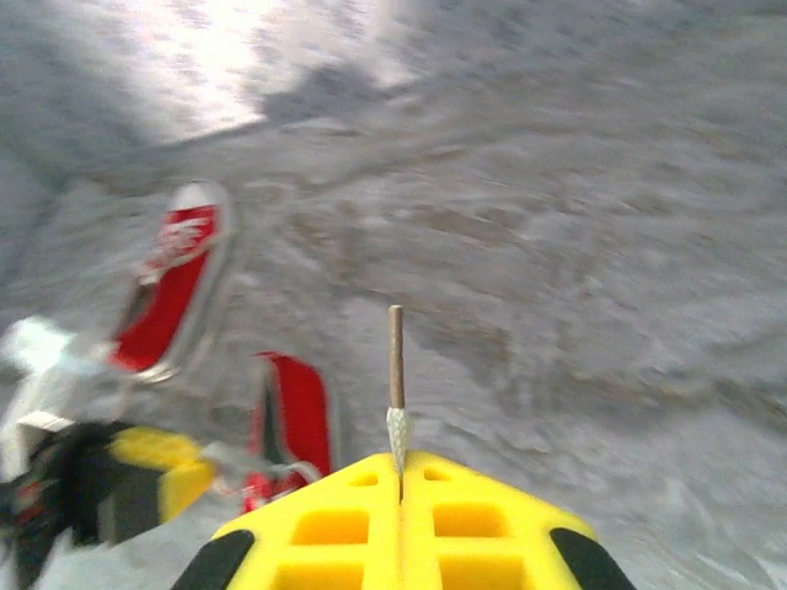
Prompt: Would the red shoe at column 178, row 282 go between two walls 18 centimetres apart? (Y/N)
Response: Y.

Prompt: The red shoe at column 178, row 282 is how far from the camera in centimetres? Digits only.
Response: 50.1

